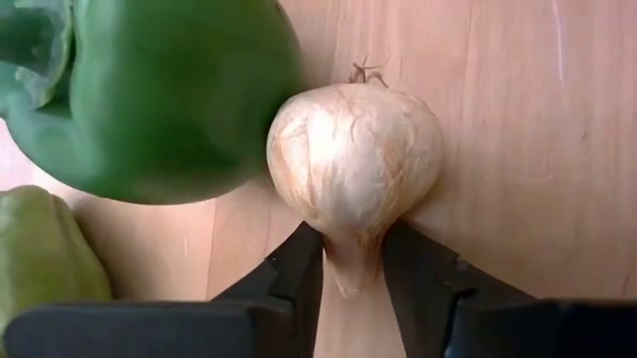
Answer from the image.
Operator: Estimate, in the real 3D scene, the distance from the small white garlic bulb at [353, 164] to the dark green pepper at [160, 94]. Reply in plain English.
Robot: They're about 43 mm apart.
Operator: How far away from the viewer does the dark green pepper at [160, 94] sit? Reply in plain English.
Robot: It's about 65 mm away.
Operator: Which is closer: the spot at [153, 25], the spot at [615, 288]? Reply in plain English.
Robot: The spot at [153, 25] is in front.
Operator: please estimate depth for the small white garlic bulb at [353, 164]
Reply in plain English.
Robot: The small white garlic bulb at [353, 164] sits about 74 mm away.
Operator: The spot at [324, 313] vs the spot at [353, 244], which is nearer the lens? Reply in plain English.
Robot: That's the spot at [353, 244].
Operator: From the camera's point of view, is the spot at [335, 317] more than 200 mm away? Return a boolean.
Robot: False
